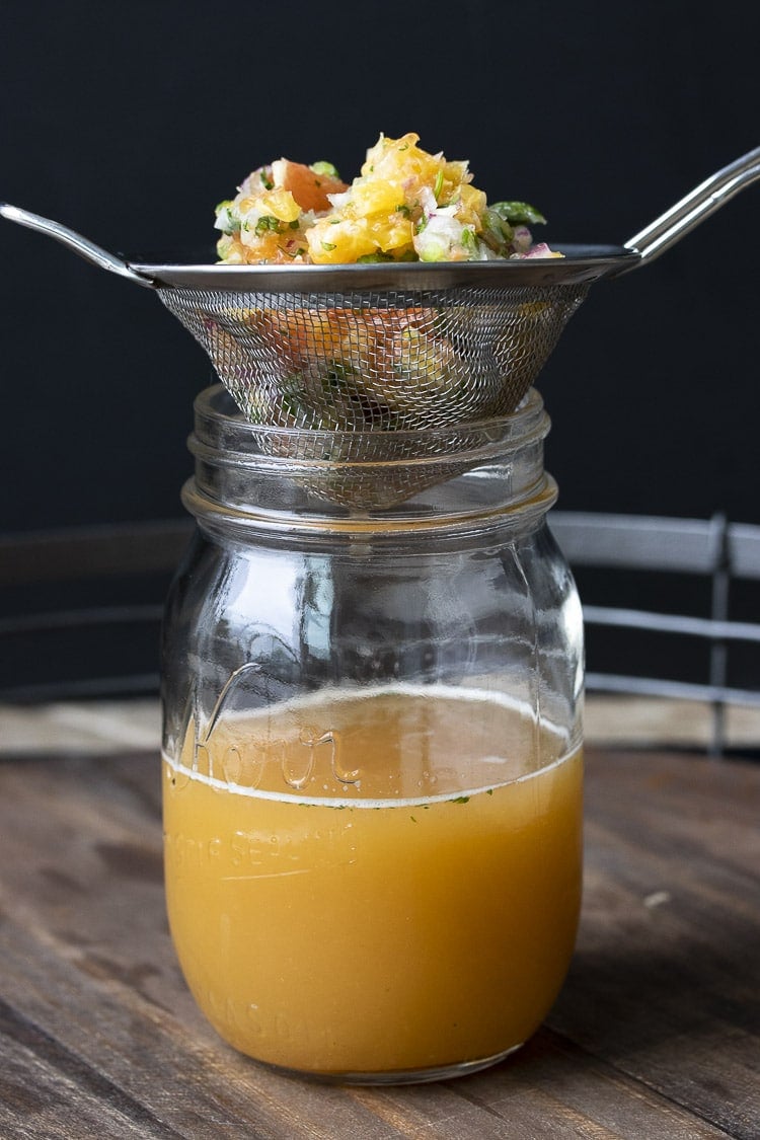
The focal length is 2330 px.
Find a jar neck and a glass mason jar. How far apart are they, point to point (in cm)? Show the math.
Jar neck: pixel (367, 474), depth: about 44.3 cm
Glass mason jar: pixel (374, 747), depth: about 45.3 cm
Gap across the image: about 5.2 cm
Depth gap = 45.3 - 44.3 = 1.0 cm
Straight-line distance = sqrt(gap across the image^2 + depth gap^2) = sqrt(5.2^2 + 1.0^2) = 5.3 cm
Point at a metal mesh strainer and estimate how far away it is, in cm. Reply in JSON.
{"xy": [378, 350], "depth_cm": 43.3}
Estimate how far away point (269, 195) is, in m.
0.440
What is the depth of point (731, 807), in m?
0.581
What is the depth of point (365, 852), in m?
0.446
